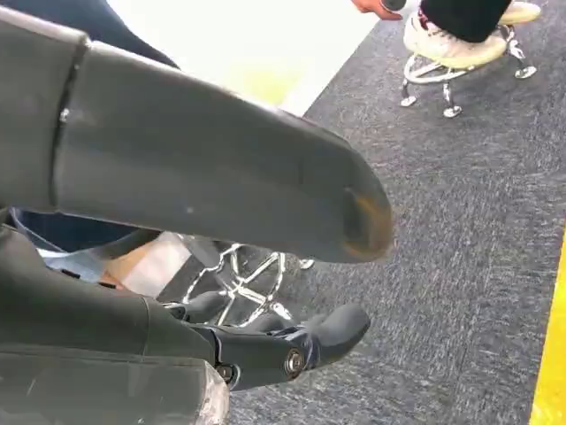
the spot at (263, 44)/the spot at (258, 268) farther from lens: the spot at (263, 44)
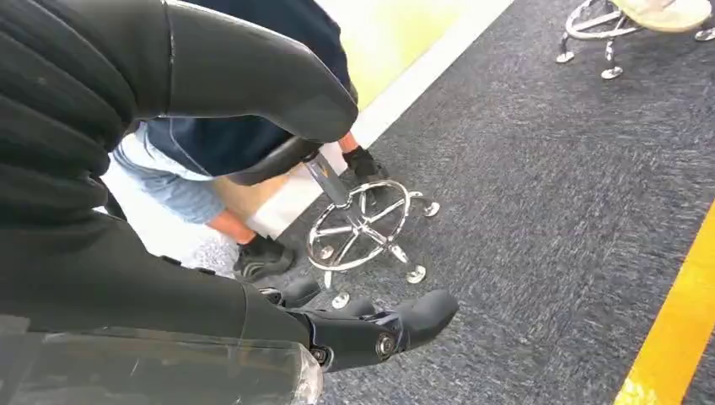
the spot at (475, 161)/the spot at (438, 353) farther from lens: the spot at (475, 161)
